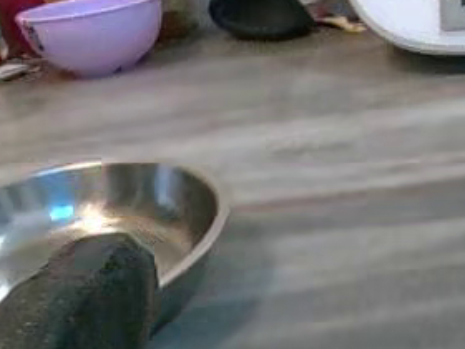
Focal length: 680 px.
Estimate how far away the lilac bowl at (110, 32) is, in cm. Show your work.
Real size ≈ 12.1 cm
Edge pixels: (33, 48), (160, 23)
Size in the image = √((160 − 33)² + (48 − 23)²) = 129 px
Distance = focal length × real size / size in the image = 680 × 12.1 / 129 = 63.8 cm
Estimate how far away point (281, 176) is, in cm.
37.4
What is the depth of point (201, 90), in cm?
56.2
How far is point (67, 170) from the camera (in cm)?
32.3
